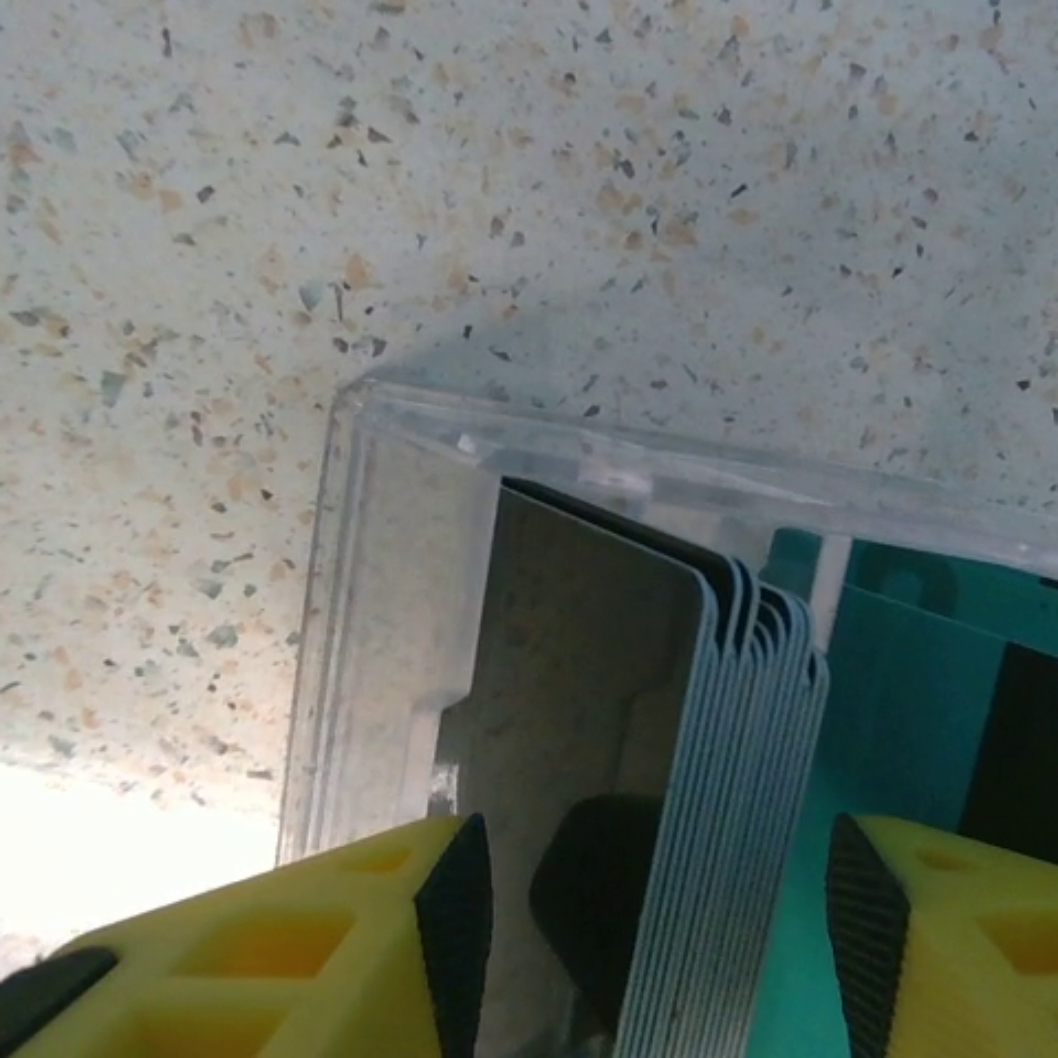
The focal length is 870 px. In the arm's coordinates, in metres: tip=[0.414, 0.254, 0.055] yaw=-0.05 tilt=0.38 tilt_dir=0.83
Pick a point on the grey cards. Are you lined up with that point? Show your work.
Grey cards: pixel (666, 728)
Going straight down, the gripper lands at: (659, 858)
Gap right in the image ≈ -0.002 m
Gap up in the image ≈ 0.020 m
Image right, in the arm's axes = (cos(yaw), sin(yaw)) = (cos(-0.05), sin(-0.05)) = (0.999, -0.050)
Image up, in the arm's axes = (-sin(yaw), cos(yaw)) = (0.050, 0.999)
Move = gap right × image right + gap up × image up = -0.002 × (0.999, -0.050) + 0.020 × (0.050, 0.999) = (-0.001, 0.020) m
New position = tip + move = (0.414, 0.254) + (-0.001, 0.020) = (0.413, 0.274) m
Distance to move = √((-0.001)² + 0.020²) = 0.02002 m
Lined up (within 0.02 m)? 0.02002 ≥ 0.02, so no
